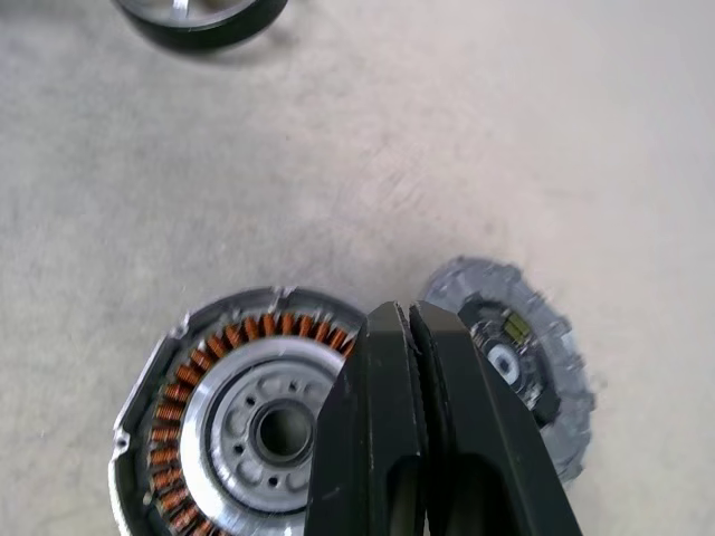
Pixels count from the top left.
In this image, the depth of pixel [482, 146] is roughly 20.4 centimetres.
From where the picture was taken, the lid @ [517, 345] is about 15.7 centimetres away.
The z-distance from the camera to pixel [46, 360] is 12.5 centimetres.
